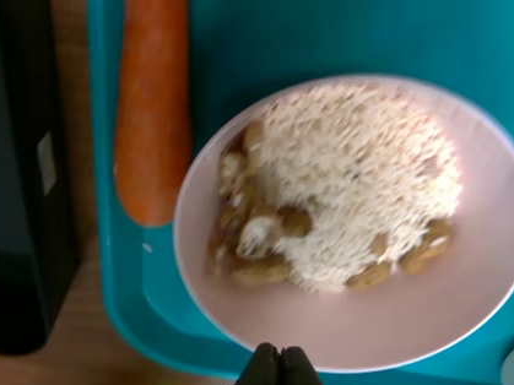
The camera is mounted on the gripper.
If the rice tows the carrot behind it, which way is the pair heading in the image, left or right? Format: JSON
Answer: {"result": "right"}
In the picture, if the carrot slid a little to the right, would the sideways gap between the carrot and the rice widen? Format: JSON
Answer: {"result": "no"}
